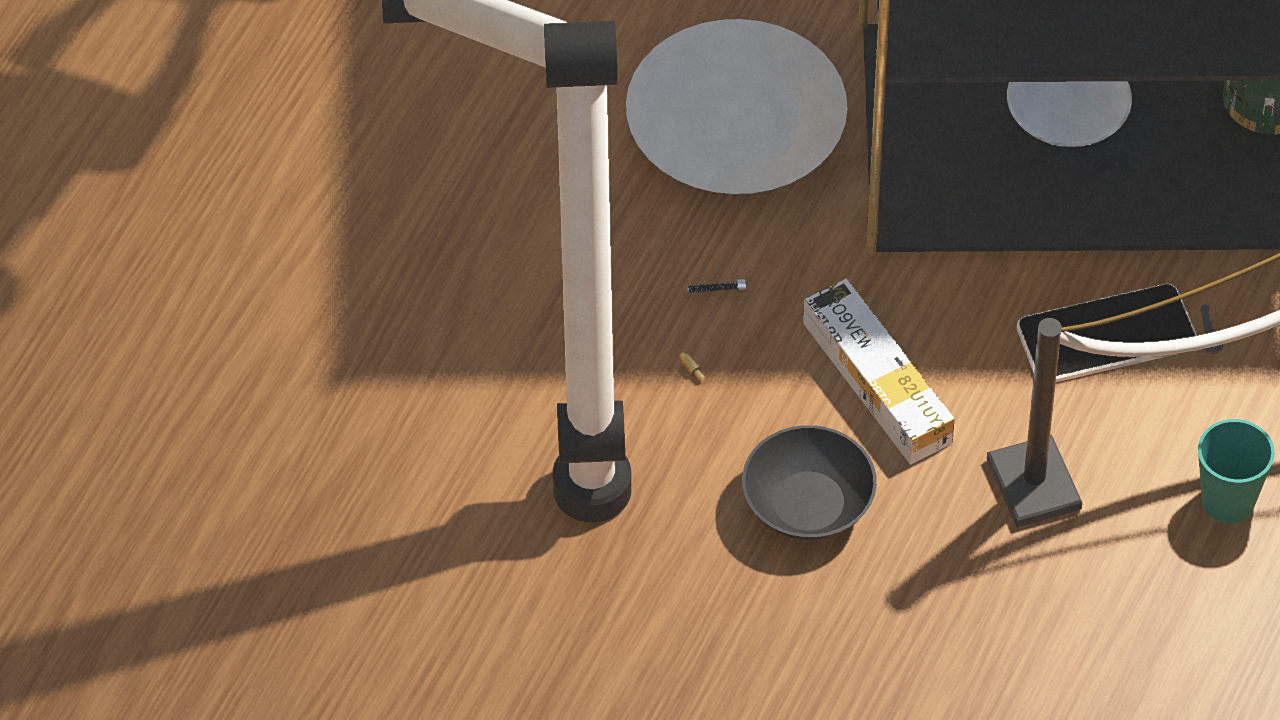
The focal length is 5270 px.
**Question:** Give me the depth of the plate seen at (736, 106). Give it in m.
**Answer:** 4.88

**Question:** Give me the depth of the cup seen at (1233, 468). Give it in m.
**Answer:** 4.63

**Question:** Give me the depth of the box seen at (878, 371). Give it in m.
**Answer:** 4.67

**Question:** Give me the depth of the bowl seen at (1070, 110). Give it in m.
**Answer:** 4.87

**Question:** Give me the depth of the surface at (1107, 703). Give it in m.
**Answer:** 4.51

